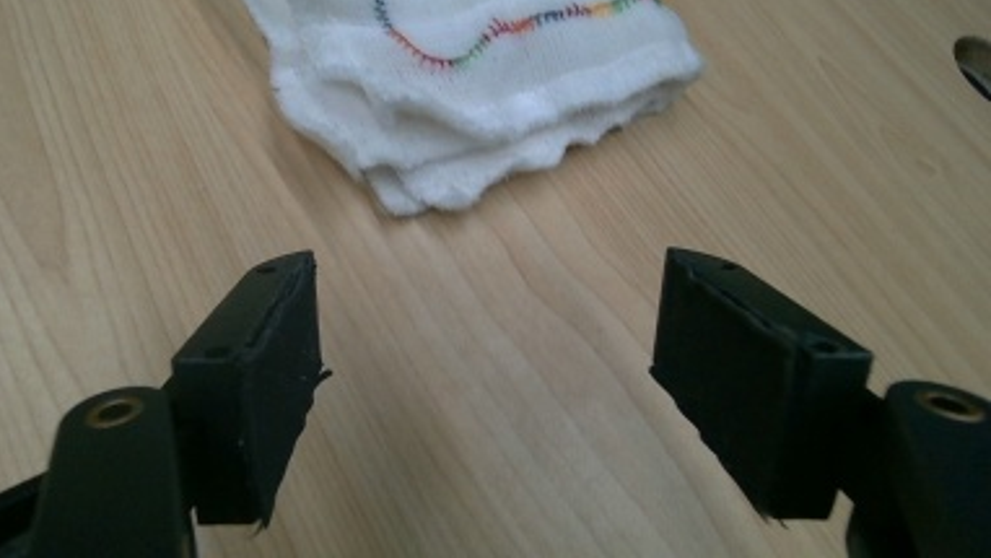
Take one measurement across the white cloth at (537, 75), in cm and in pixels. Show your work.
Actual size ≈ 13.9 cm
Edge pixels: (273, 75), (693, 75)
Size in the image = 693 − 273 = 420 px
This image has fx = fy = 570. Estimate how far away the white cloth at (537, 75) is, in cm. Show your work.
Distance = focal length × actual size / size in the image = 570 × 13.9 / 420 = 18.9 cm
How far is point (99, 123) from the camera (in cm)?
15.4
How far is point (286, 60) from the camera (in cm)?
16.9
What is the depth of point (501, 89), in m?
0.176
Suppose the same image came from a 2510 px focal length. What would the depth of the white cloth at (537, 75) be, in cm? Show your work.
Distance = focal length × actual size / size in the image = 2510 × 13.9 / 420 = 83.1 cm
